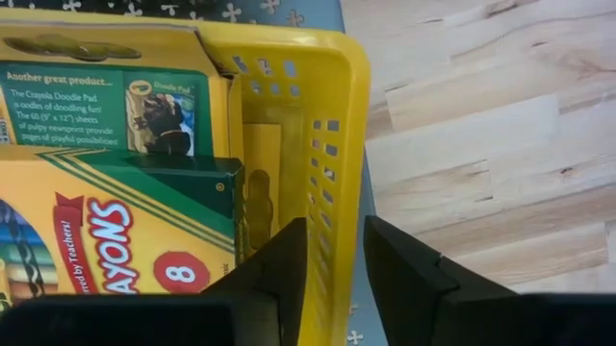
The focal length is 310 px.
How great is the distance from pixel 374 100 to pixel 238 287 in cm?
25.1

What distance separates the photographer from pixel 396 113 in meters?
0.285

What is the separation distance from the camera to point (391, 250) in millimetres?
79

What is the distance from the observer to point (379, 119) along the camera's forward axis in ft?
0.936

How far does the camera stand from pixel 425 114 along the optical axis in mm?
285

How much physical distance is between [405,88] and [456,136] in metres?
0.066

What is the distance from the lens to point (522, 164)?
0.960 ft

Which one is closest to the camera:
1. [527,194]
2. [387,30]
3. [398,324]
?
[398,324]

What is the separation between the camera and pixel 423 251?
0.078 metres

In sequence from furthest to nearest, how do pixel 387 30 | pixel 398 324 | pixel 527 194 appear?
pixel 527 194 → pixel 387 30 → pixel 398 324

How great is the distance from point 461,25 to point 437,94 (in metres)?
0.063

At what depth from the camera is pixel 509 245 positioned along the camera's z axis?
30.5 centimetres

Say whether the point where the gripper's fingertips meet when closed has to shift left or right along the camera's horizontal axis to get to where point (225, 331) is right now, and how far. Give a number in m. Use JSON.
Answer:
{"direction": "left", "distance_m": 0.020}

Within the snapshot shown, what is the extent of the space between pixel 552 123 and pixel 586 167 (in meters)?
0.056

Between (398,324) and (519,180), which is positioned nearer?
(398,324)

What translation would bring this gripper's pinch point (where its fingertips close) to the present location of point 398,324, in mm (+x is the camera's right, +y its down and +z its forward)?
(12, 18, -33)

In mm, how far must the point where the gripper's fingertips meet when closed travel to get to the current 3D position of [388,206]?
199

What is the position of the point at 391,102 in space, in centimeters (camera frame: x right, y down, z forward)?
(7.4, -6.7, 28.3)

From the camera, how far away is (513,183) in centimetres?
29.5

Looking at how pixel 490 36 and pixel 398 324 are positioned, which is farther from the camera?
pixel 490 36

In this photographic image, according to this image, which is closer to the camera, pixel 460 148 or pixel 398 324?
pixel 398 324

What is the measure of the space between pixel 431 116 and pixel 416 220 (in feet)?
0.325

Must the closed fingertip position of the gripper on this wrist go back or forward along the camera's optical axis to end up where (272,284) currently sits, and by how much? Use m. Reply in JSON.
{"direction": "back", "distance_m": 0.048}

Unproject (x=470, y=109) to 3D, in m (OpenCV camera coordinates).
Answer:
(0.147, -0.062, 0.284)

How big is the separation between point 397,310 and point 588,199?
33.2 cm

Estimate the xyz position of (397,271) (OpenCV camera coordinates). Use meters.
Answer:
(0.021, 0.023, 0.076)

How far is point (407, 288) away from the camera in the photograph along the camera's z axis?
71 millimetres
